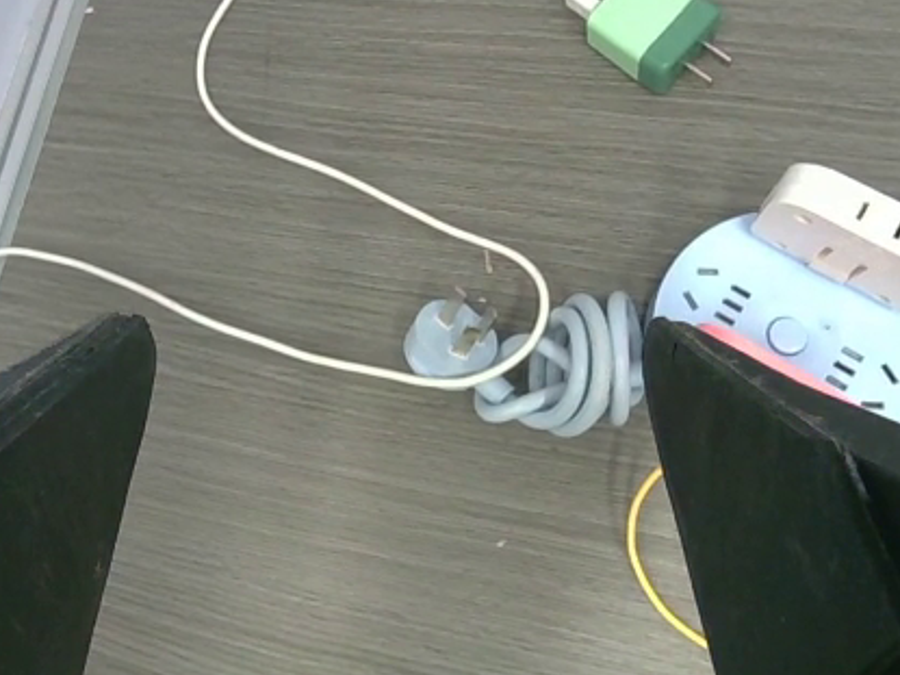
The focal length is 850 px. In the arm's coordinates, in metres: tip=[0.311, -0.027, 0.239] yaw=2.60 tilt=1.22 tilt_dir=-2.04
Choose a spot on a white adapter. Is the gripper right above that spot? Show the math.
White adapter: pixel (855, 235)
Going straight down, the gripper lands at: (500, 448)
Gap right in the picture ≈ 0.124 m
Gap up in the picture ≈ 0.057 m
Picture right, in the arm's axes = (cos(yaw), sin(yaw)) = (cos(2.60), sin(2.60)) = (-0.857, 0.516)
Picture up, in the arm's axes = (-sin(yaw), cos(yaw)) = (-0.516, -0.857)
Move = gap right × picture right + gap up × picture up = 0.124 × (-0.857, 0.516) + 0.057 × (-0.516, -0.857) = (-0.136, 0.015) m
Target = tip + move = (0.311, -0.027) + (-0.136, 0.015) = (0.175, -0.012) m
Length of the move = √((-0.136)² + 0.015²) = 0.137 m
Lined up (within 0.02 m)? 0.137 ≥ 0.02, so no
